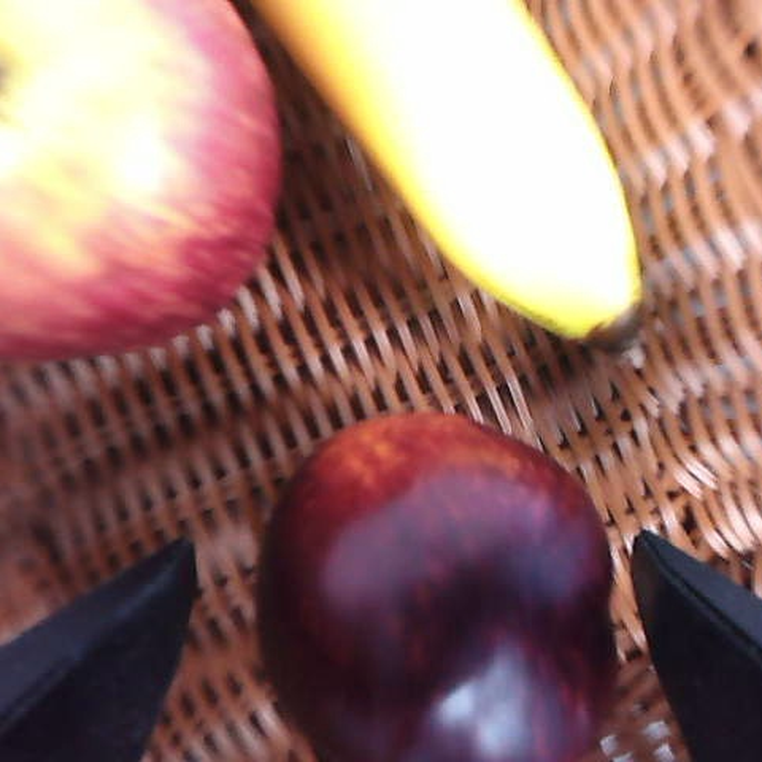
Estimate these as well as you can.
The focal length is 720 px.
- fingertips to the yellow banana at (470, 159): 67 mm
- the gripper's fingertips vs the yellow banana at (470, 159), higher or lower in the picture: lower
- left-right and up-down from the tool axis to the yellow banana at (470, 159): 8 mm right and 64 mm up
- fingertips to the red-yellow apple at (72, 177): 78 mm
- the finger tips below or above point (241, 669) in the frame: above
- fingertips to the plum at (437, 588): 22 mm
